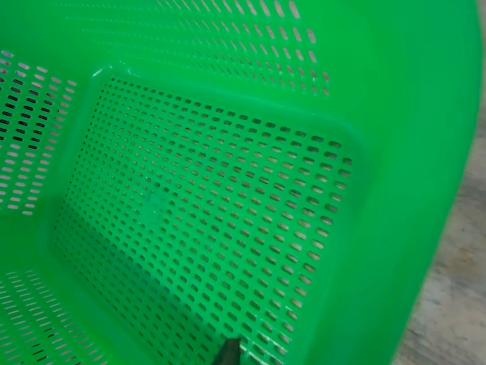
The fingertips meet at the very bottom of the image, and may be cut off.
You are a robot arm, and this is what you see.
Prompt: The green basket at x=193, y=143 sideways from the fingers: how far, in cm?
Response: Left 7.1 cm.

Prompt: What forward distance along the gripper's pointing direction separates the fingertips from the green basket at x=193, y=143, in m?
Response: Approx. 0.147 m.

